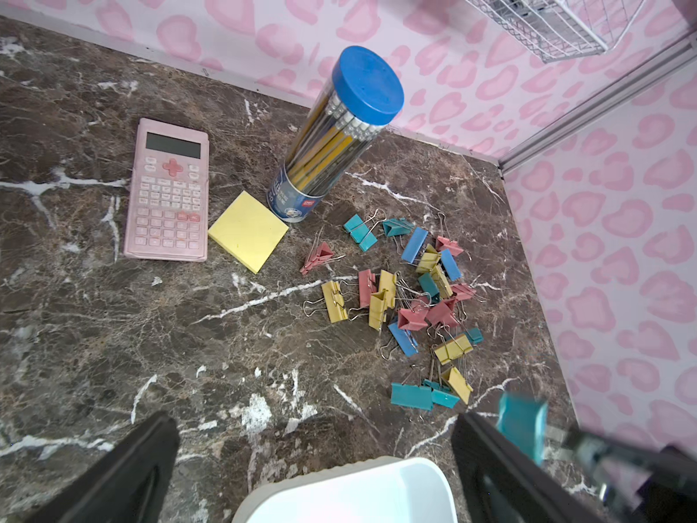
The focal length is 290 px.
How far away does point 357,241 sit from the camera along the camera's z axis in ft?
1.501

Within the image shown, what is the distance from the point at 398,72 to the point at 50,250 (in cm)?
54.9

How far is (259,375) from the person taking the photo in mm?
326

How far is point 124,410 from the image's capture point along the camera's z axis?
25.1cm

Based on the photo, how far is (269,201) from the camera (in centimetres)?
39.2

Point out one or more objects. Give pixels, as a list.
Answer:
- smeared teal binder clip (522, 426)

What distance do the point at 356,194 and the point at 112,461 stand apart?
46.2 cm

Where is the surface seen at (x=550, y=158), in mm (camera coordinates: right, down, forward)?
(483, -234, 772)

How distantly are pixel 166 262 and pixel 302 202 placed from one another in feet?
0.557

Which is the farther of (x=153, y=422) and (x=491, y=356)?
(x=491, y=356)

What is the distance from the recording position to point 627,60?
610mm

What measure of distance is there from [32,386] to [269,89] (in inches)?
18.21

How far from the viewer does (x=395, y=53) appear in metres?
0.489

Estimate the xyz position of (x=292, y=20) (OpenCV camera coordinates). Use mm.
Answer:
(-81, -317, 405)

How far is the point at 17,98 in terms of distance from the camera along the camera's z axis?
27.1 cm

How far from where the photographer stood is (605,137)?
69.2 centimetres

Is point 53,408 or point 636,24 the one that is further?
point 636,24

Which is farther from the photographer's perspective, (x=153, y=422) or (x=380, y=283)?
(x=380, y=283)
